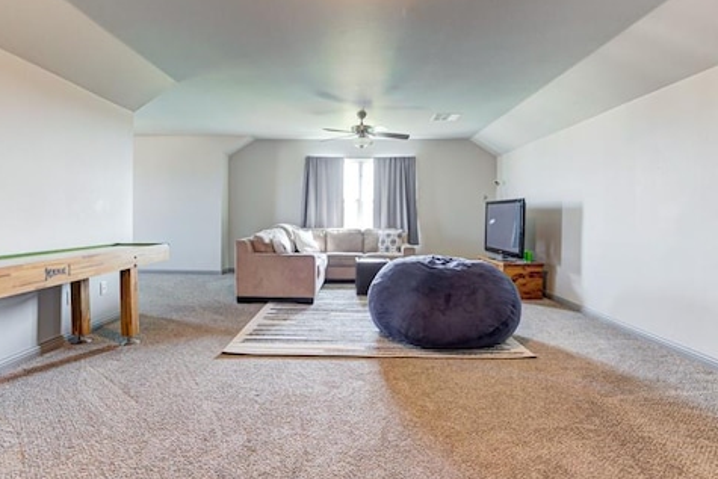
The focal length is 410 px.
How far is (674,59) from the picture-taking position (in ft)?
10.4

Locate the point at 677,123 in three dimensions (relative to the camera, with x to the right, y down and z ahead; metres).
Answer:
(2.56, -0.95, 3.46)

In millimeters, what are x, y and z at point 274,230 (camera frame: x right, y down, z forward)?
(-1244, -139, 5803)

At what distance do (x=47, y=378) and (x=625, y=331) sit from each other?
480 centimetres

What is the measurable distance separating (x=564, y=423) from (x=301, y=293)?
3.27 meters

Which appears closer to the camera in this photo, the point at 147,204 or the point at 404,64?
the point at 404,64

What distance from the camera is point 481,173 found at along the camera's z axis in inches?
301

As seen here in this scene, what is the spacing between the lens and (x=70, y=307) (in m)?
3.37

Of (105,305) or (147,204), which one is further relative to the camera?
(147,204)

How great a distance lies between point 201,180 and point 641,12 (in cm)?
625

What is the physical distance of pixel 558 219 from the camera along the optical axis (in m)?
5.44

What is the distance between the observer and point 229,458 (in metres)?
1.84

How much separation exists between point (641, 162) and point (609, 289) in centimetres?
131

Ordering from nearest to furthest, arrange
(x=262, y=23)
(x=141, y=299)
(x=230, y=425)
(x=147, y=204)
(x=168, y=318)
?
(x=230, y=425) < (x=262, y=23) < (x=168, y=318) < (x=141, y=299) < (x=147, y=204)

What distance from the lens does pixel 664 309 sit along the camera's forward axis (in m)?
3.63

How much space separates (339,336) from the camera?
12.1ft

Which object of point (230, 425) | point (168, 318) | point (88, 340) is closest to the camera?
point (230, 425)

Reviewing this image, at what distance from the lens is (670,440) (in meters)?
2.14

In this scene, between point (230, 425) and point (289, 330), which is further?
point (289, 330)

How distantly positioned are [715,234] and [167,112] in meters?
5.75

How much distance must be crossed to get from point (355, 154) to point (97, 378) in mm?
5843

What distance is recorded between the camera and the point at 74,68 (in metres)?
3.03

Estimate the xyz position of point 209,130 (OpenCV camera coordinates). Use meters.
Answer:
(-2.47, -1.79, 6.45)
